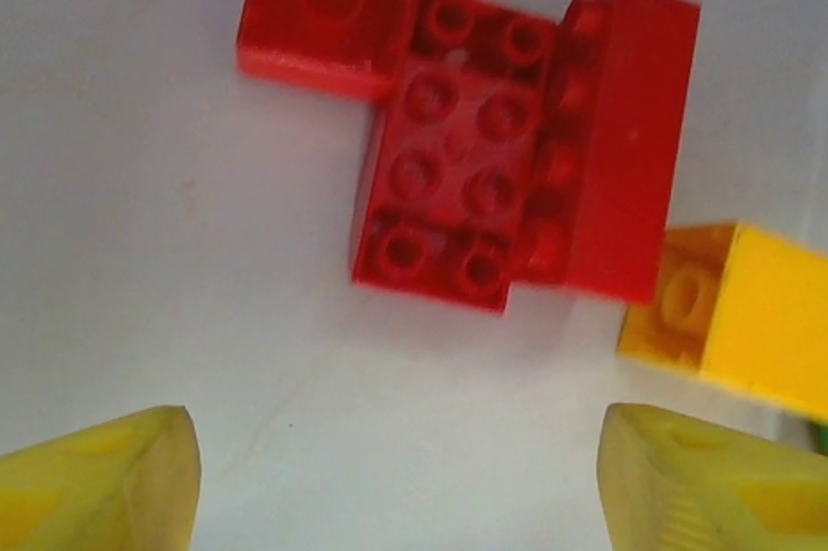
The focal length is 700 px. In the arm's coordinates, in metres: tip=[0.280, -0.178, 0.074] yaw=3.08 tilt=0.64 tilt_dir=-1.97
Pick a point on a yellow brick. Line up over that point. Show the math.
Yellow brick: pixel (761, 316)
Going straight down, the gripper lands at: (333, 385)
Offset right in the image ≈ 0.080 m
Offset up in the image ≈ 0.014 m
Image right, in the arm's axes = (cos(yaw), sin(yaw)) = (cos(3.08), sin(3.08)) = (-0.998, 0.062)
Image up, in the arm's axes = (-sin(yaw), cos(yaw)) = (-0.062, -0.998)
Move = offset right · image right + offset up · image up = 0.080 · (-0.998, 0.062) + 0.014 · (-0.062, -0.998) = (-0.081, -0.009) m
New position = tip + move = (0.280, -0.178) + (-0.081, -0.009) = (0.199, -0.187) m
Length of the move = √((-0.081)² + (-0.009)²) = 0.081 m
Already lined up (within 0.02 m)? 0.081 ≥ 0.02, so no
